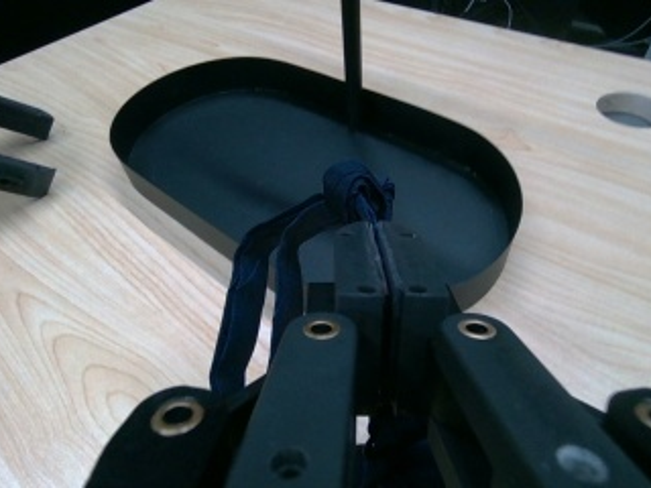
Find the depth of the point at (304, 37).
Approximately 46 cm.
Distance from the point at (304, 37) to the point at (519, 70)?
Approximately 22 cm.
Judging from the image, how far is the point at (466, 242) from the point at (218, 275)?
Approximately 14 cm.
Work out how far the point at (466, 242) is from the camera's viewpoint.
Approximately 25 cm.
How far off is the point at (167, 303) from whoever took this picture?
Approximately 24 cm.
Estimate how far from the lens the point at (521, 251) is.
Approximately 25 cm.
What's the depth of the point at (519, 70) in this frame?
Approximately 38 cm.
